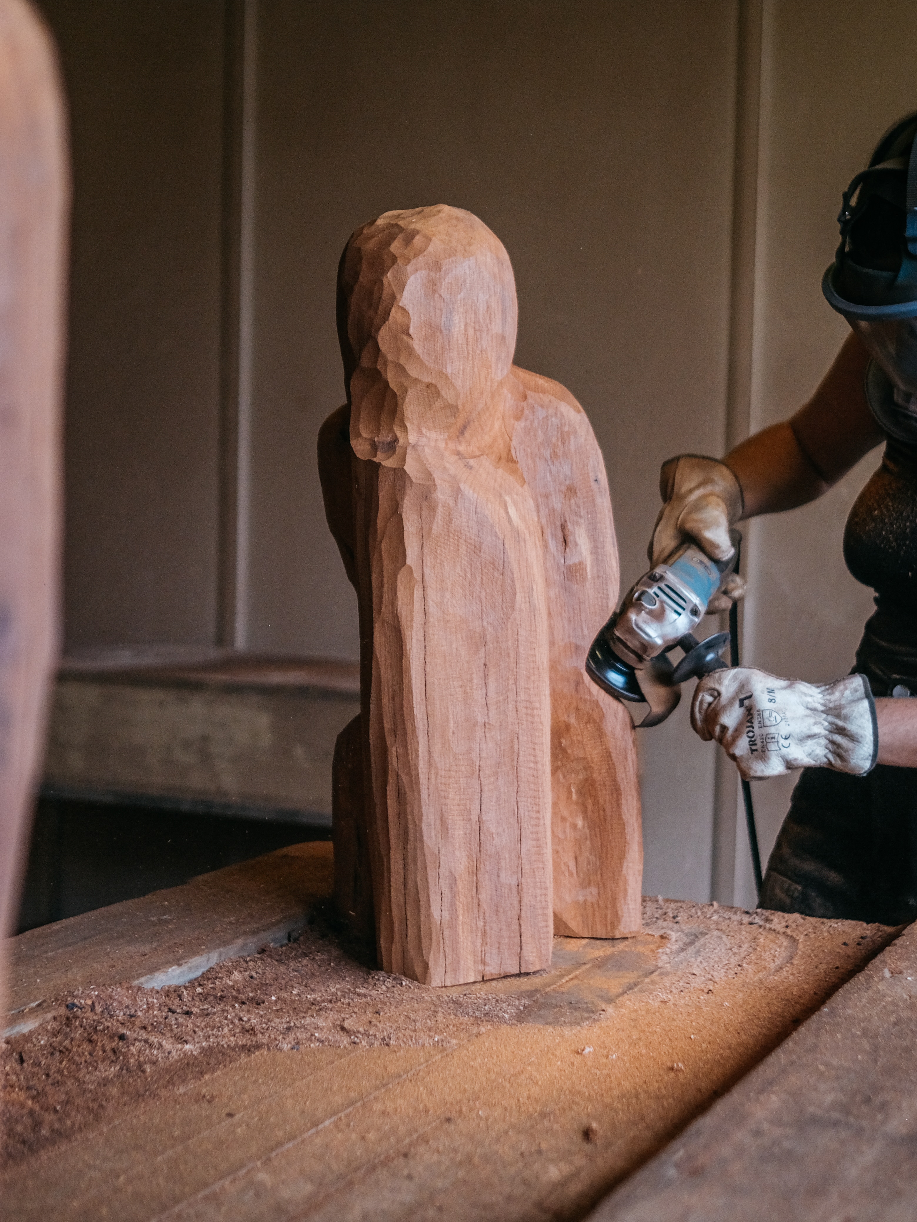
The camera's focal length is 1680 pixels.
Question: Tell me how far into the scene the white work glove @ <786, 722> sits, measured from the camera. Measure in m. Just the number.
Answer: 1.92

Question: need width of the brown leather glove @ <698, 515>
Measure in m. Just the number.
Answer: 0.11

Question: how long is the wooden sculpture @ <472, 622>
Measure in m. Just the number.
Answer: 0.81

